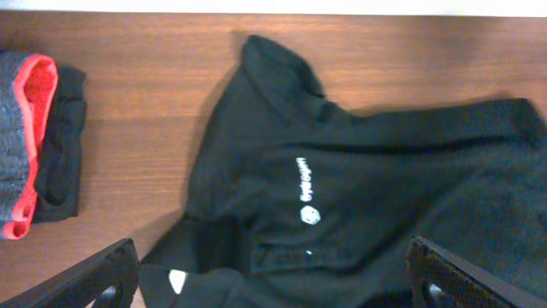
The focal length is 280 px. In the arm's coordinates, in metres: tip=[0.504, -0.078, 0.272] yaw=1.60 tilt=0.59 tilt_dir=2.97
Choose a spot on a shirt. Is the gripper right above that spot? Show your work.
Shirt: at (359, 197)
Going straight down, the gripper lands at: (245, 205)
Gap right in the picture: about 0.157 m
Gap up in the picture: about 0.010 m
Picture right, in the arm's axes = (cos(yaw), sin(yaw)) = (cos(1.60), sin(1.60)) = (-0.029, 1.000)
Picture up, in the arm's axes = (-sin(yaw), cos(yaw)) = (-1.000, -0.029)
Move = gap right * picture right + gap up * picture up = 0.157 * (-0.029, 1.000) + 0.010 * (-1.000, -0.029) = (-0.015, 0.157) m
Target = tip + move = (0.504, -0.078) + (-0.015, 0.157) = (0.489, 0.079) m
Length of the move = sqrt((-0.015)^2 + 0.157^2) = 0.158 m
Lined up (within 0.02 m)? 0.158 >= 0.02, so no
